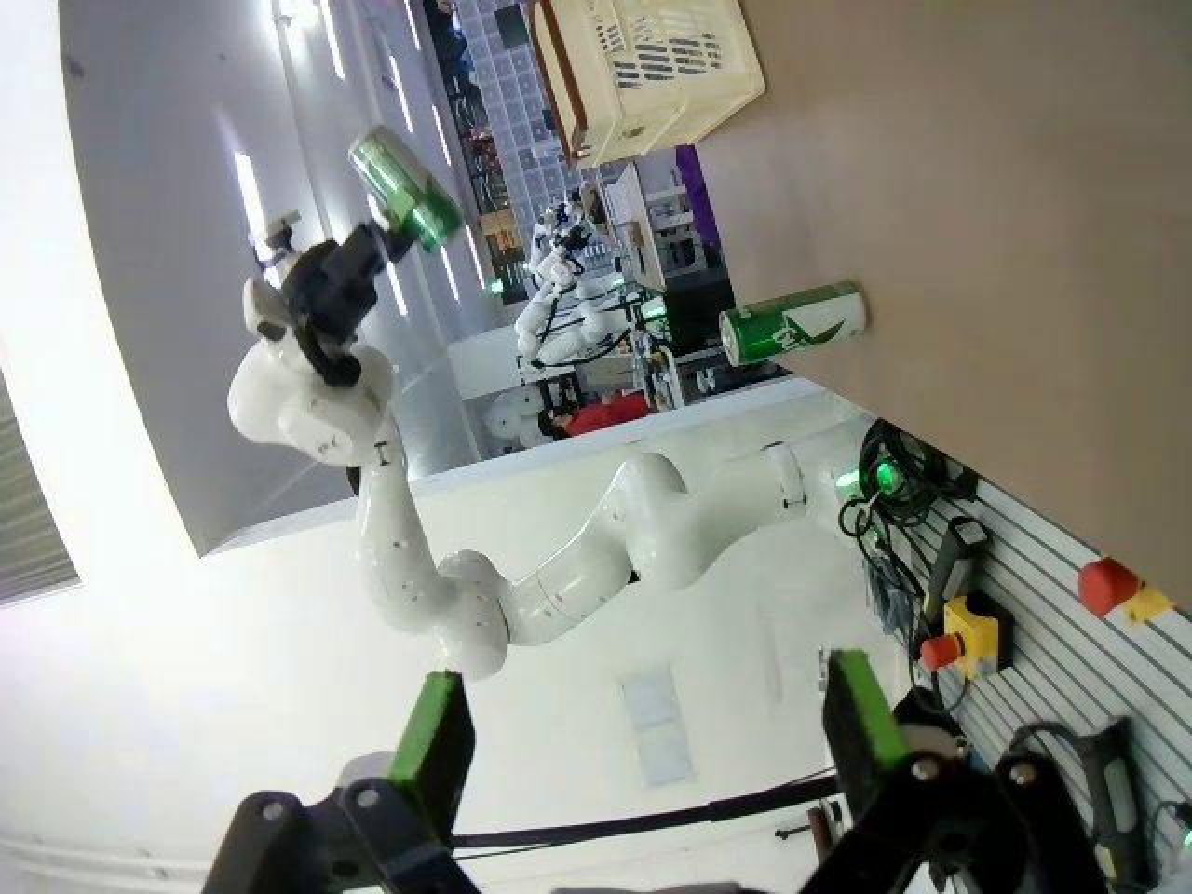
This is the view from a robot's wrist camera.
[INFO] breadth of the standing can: 0.051 meters.
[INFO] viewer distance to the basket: 0.609 meters.
